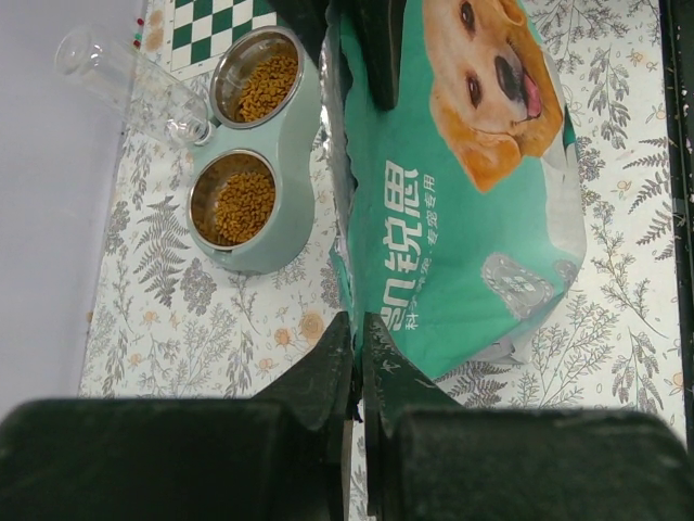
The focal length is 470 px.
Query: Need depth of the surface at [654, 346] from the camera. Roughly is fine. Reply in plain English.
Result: Measured from the camera, the surface at [654, 346] is 38cm away.
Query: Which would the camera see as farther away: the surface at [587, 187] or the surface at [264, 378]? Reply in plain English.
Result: Of the surface at [587, 187] and the surface at [264, 378], the camera is farther from the surface at [264, 378].
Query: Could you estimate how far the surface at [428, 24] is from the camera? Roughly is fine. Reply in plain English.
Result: Looking through the camera, the surface at [428, 24] is about 19cm away.
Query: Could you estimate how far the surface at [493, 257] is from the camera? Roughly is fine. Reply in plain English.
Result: The surface at [493, 257] is at a depth of 22cm.
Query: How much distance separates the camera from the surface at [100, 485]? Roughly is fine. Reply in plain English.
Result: From where the picture was taken, the surface at [100, 485] is about 3cm away.
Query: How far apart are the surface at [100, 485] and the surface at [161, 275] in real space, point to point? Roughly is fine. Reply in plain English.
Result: The actual distance between the surface at [100, 485] and the surface at [161, 275] is close to 64cm.
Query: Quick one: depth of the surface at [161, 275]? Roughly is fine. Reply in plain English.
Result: By my estimate, the surface at [161, 275] is 63cm from the camera.
